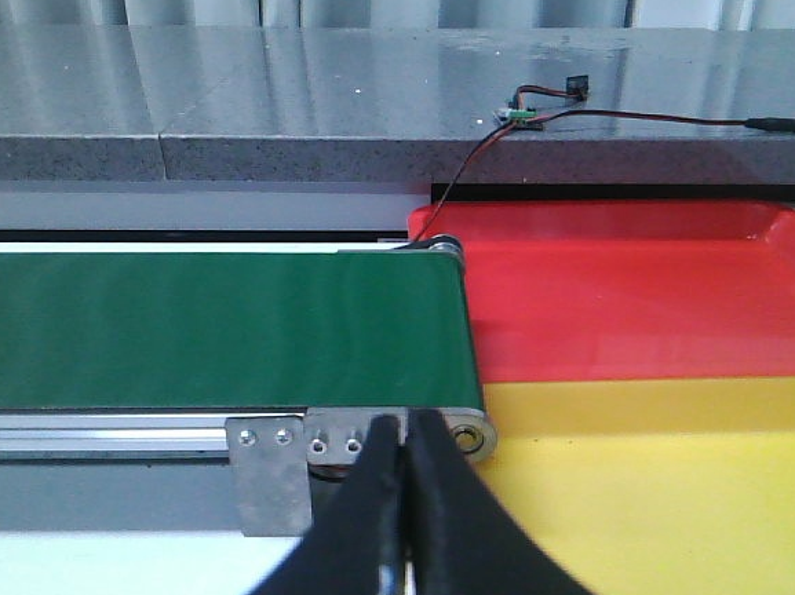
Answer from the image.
- How far forward along the tool axis does the red tray located at (587, 289) sit relative to the gripper's fingertips?
- 38.1cm.
- wrist view, how much up or down to line the jaws with the yellow tray located at (688, 496)?
- Down by 14.4cm.
- Distance of the green conveyor belt from the lens?
- 34.2cm.
- Is the yellow tray located at (688, 496) positioned to the left or right of the gripper in this frame?
- Right.
- Along the approach direction, how far must the gripper still advance to reach the yellow tray located at (688, 496)?
- 17.8cm.
- Estimate how far the red tray located at (587, 289) sits to the left or right of the gripper tips.
- Right by 13.5cm.
- For alignment with the green conveyor belt, what lateral step should the arm take?
- Left by 17.2cm.
